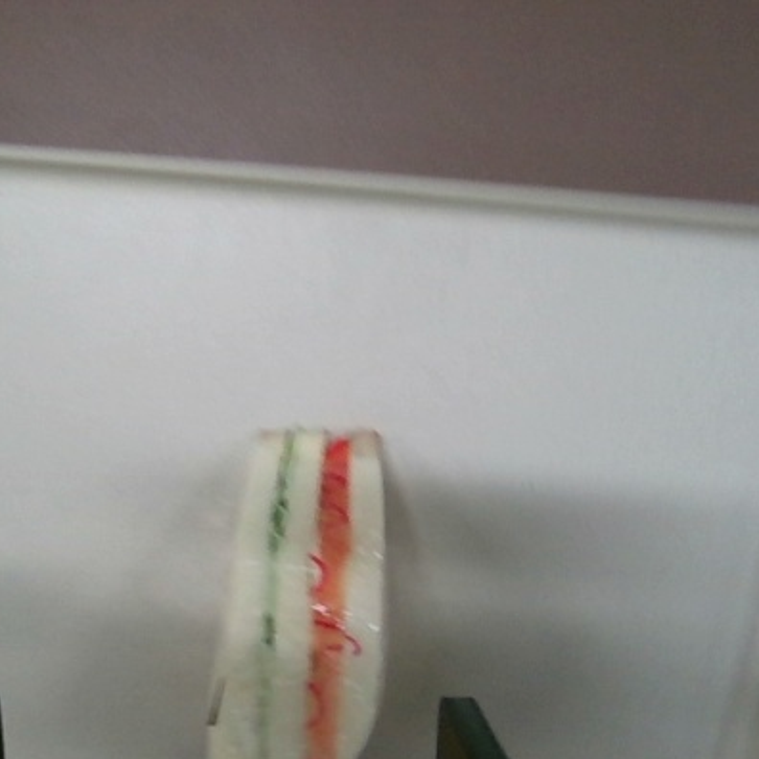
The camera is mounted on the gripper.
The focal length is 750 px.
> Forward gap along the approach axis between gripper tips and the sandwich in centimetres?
6.9 centimetres.
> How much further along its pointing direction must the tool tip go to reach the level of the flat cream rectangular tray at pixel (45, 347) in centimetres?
14.0 centimetres.
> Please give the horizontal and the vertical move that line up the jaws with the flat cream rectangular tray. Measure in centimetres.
Left by 7.9 centimetres; up by 7.8 centimetres.
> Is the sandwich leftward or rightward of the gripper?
Right.
